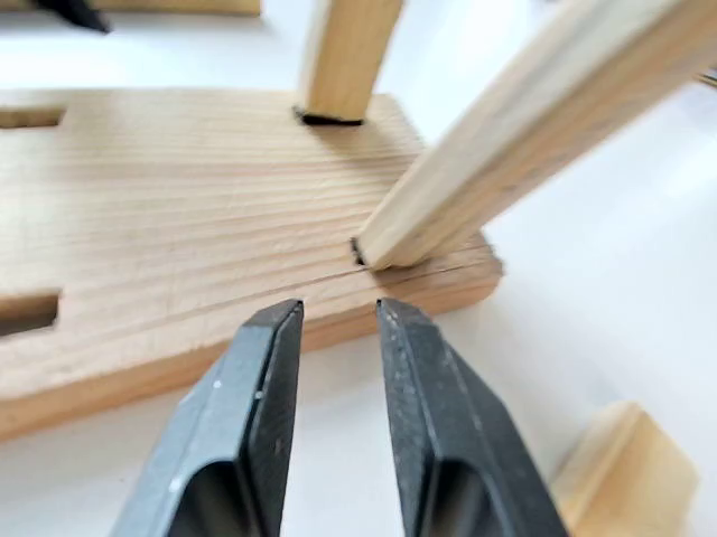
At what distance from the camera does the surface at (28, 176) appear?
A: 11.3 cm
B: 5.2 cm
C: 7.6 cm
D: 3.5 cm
A
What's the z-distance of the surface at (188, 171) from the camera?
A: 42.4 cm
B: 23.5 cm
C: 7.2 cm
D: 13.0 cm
D
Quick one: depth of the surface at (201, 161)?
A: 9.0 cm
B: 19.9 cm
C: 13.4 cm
C
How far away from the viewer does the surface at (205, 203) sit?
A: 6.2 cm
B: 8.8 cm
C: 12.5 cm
C
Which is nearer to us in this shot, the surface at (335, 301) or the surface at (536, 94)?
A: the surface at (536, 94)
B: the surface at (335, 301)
A
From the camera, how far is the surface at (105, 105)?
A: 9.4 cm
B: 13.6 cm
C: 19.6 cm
B
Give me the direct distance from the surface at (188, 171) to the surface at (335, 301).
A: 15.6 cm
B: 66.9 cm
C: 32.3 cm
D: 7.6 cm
D
